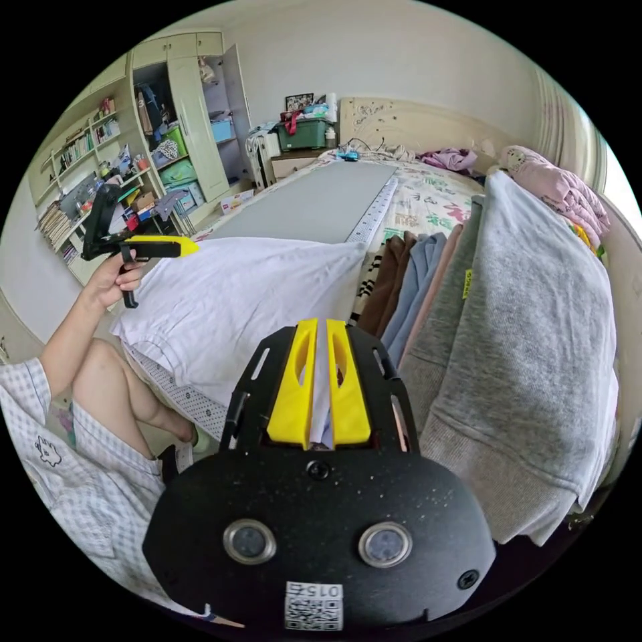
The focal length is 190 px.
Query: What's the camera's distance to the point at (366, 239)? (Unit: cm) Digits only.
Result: 42.1
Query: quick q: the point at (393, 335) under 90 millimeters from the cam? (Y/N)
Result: N.
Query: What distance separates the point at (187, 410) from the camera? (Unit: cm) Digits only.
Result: 24.6
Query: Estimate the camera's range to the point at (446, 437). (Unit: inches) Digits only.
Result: 4.3
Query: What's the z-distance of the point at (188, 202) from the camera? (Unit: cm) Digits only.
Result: 171.3
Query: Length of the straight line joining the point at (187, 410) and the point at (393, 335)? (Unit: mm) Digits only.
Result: 329
